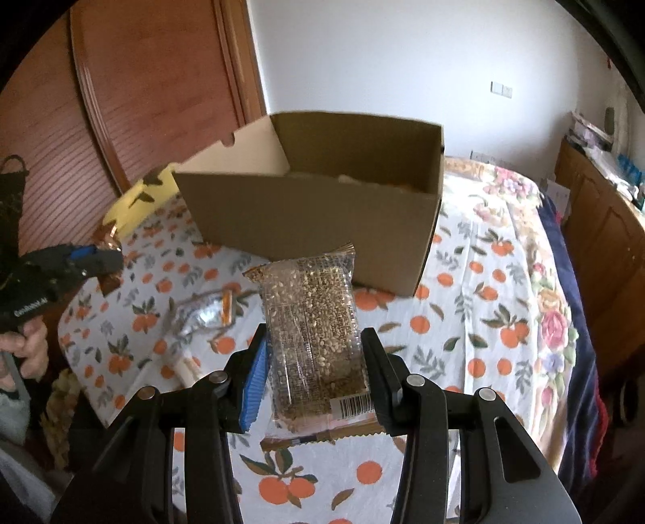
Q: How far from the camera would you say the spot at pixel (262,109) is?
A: 72.8 in or so.
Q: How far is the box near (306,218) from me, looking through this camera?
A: 8.8 in from the camera.
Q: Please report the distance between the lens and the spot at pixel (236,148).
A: 13.6 in.
